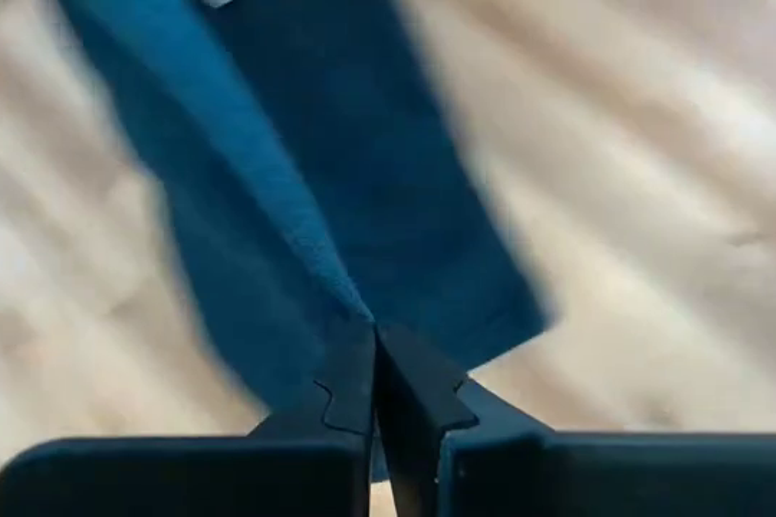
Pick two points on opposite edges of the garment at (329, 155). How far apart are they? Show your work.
Real span: about 16.5 cm
Edges: (173, 226), (437, 107)
Span in the image = sqrt((437 - 173)^2 + (226 - 107)^2) = 290 px
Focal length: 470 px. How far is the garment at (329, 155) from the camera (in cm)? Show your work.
Distance from the camera = focal length * real span / span in the image = 470 * 16.5 / 290 = 26.7 cm
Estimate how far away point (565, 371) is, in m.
0.223
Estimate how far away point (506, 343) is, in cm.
23.0
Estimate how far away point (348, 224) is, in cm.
24.9
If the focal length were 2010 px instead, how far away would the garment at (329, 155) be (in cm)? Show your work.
Distance from the camera = focal length * real span / span in the image = 2010 * 16.5 / 290 = 114.4 cm
